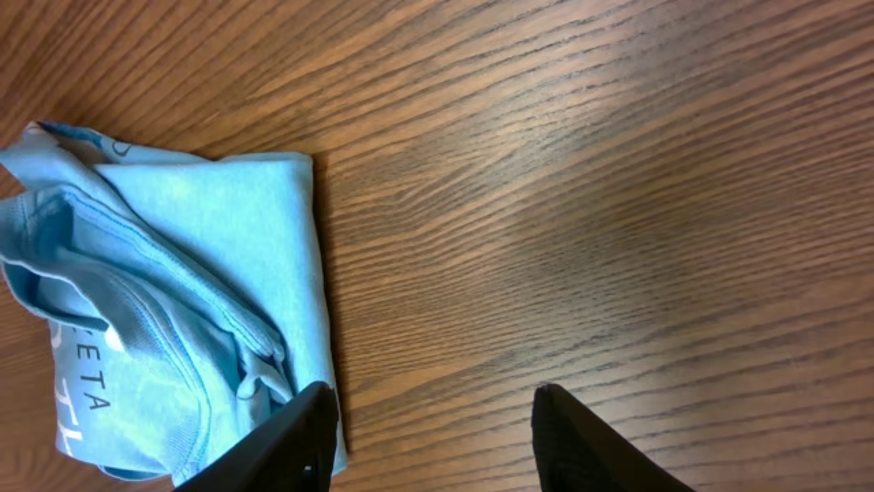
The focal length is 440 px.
Query: What is the remaining forward travel for the fingers to reach the fabric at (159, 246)? [cm] Roughly is fine. Leave out the unit.
Result: 13
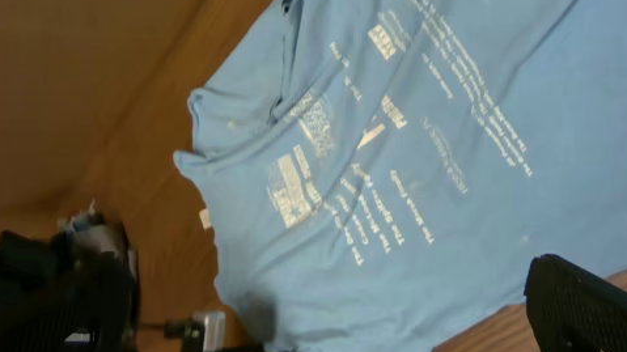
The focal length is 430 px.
Query: What is the remaining forward travel for the fingers to reach the fabric at (471, 109)? [cm] Roughly is fine. Leave out the unit.
Result: 31
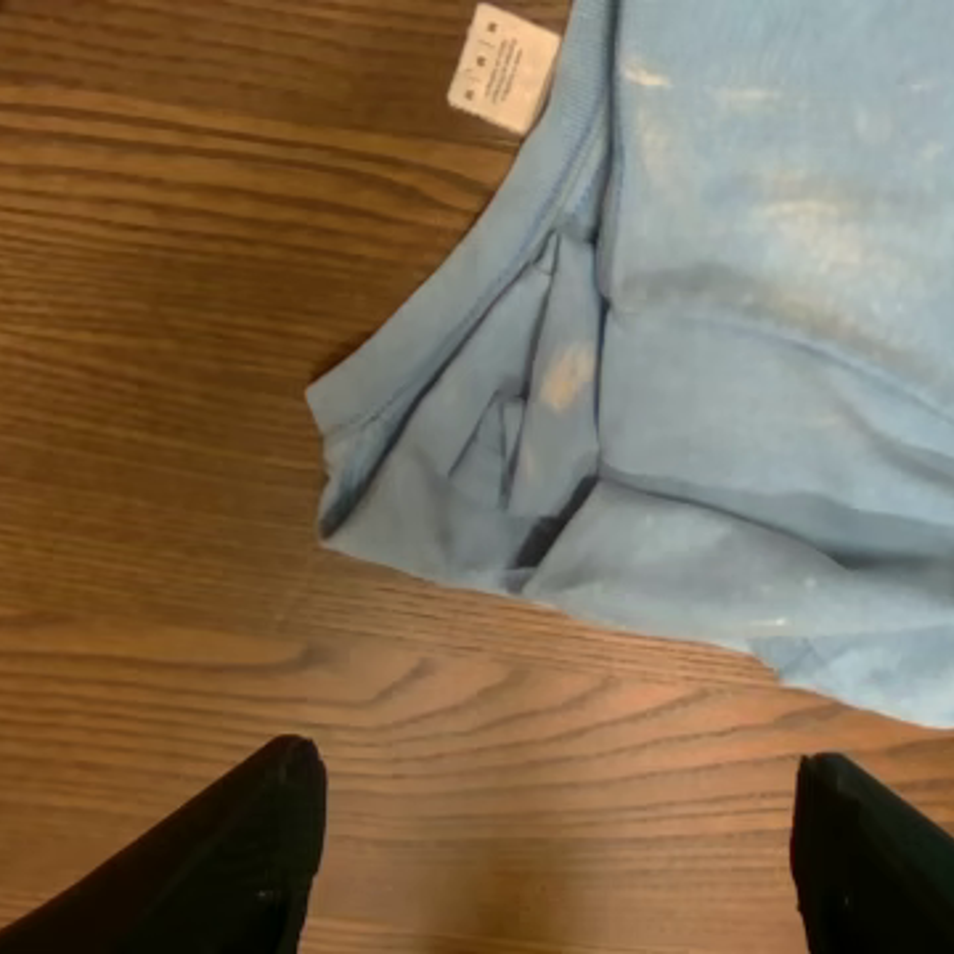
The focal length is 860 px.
Query: What is the remaining forward travel for the fingers to reach the small white tag? [cm] Roughly is fine. Leave out the unit.
Result: 18
